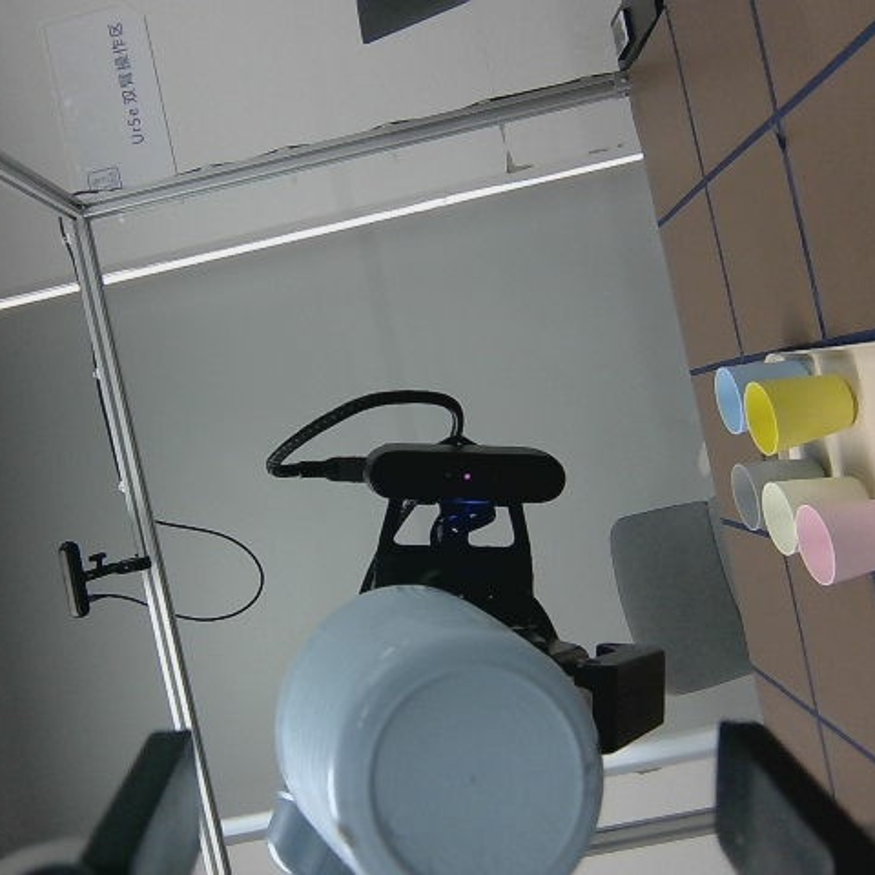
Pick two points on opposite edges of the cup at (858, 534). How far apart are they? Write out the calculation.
True span ≈ 6.5 cm
Endpoints: (856, 502), (861, 573)
Apparent span = √((861 - 856)² + (573 - 502)²) = 71 px
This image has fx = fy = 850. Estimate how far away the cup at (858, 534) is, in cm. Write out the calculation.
Depth = focal length × true span / apparent span = 850 × 6.5 / 71 = 77.8 cm
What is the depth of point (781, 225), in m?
0.910
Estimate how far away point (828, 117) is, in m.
0.768
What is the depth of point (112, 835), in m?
0.112
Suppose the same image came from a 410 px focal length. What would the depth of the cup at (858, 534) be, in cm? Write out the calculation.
Depth = focal length × true span / apparent span = 410 × 6.5 / 71 = 37.5 cm
